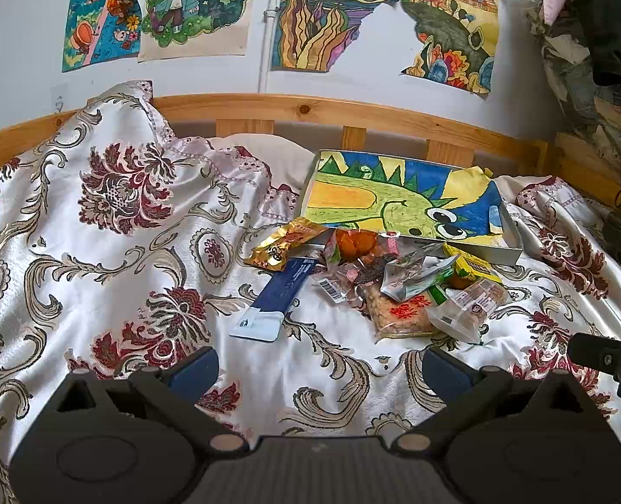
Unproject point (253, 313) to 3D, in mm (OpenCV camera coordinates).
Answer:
(-56, 60, 306)

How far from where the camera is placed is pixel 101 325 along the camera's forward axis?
0.781ft

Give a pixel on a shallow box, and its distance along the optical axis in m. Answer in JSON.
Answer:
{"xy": [510, 241], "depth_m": 0.444}

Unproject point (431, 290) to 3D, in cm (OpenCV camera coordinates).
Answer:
(13.5, 4.2, 33.7)

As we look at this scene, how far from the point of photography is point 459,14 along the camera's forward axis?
1.744 ft

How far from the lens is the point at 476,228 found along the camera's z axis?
490 millimetres

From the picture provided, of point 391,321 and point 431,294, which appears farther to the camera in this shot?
point 431,294

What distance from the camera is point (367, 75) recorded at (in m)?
0.62

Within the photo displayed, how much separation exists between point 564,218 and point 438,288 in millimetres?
318

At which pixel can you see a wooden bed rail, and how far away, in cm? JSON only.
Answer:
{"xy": [319, 108], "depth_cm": 58.9}

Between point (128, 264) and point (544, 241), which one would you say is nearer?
point (128, 264)

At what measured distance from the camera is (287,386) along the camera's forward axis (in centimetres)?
23.2

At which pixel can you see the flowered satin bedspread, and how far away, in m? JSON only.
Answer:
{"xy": [116, 250], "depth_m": 0.331}

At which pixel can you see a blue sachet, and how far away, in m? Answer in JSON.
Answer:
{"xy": [276, 299], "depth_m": 0.328}

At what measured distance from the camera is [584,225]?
0.43m

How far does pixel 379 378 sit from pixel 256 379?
99mm

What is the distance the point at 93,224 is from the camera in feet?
1.06

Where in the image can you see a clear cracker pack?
(469, 305)

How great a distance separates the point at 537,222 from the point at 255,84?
62.7 cm

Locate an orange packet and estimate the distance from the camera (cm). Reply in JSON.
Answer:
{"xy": [353, 243], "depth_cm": 38.3}

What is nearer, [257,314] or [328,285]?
[257,314]

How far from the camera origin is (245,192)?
19.20 inches

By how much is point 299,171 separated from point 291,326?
37.4cm
